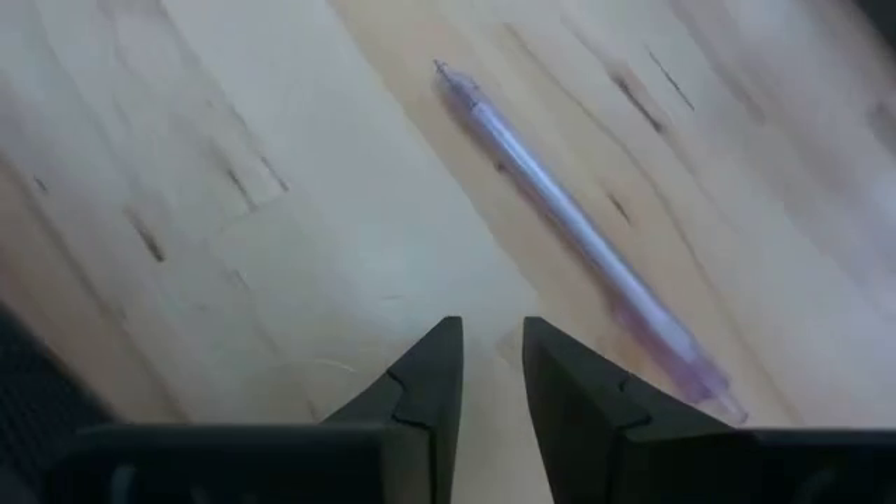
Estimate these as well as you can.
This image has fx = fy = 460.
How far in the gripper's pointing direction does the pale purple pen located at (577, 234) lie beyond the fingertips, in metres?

0.045

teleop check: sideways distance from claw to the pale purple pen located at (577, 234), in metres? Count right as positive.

+0.030

